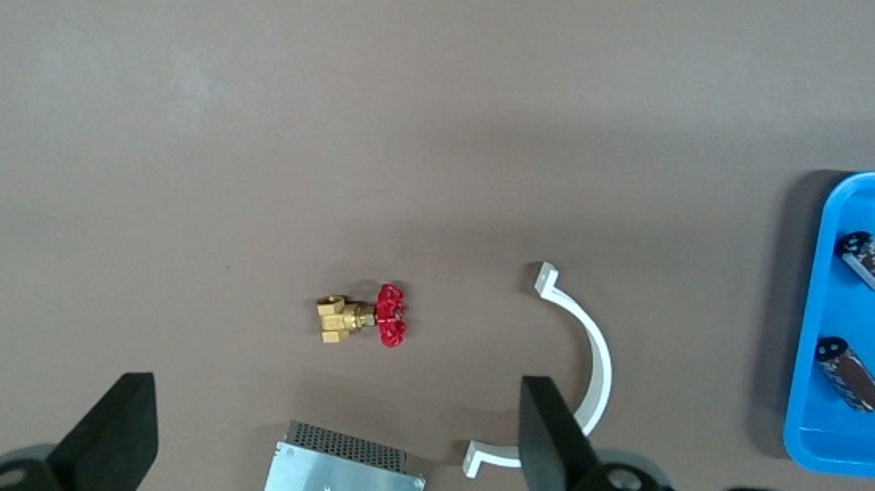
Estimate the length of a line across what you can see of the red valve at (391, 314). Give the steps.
Actual size ~ 5.0 cm
Edge pixels: (391, 284), (391, 346)
Apparent size = 346 - 284 = 62 px
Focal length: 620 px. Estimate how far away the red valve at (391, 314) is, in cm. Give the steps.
Depth = focal length * actual size / apparent size = 620 * 5.0 / 62 = 50.0 cm
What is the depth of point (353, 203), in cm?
53.3
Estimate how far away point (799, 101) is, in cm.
52.2
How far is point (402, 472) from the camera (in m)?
0.523
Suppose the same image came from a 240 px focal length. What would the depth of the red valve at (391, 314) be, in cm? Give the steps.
Depth = focal length * actual size / apparent size = 240 * 5.0 / 62 = 19.4 cm
